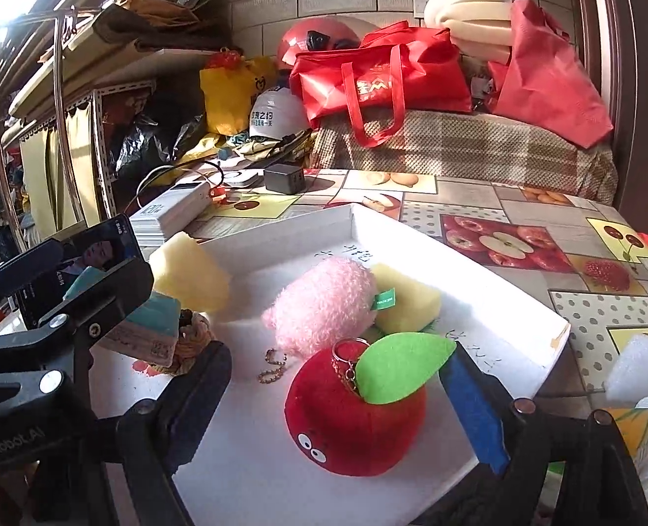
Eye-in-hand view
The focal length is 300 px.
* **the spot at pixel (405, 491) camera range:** 4.3 in
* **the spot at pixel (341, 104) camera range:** 22.2 in
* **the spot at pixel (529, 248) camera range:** 11.3 in
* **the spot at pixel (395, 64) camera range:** 19.3 in
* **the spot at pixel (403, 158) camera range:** 23.8 in
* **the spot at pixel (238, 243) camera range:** 10.4 in
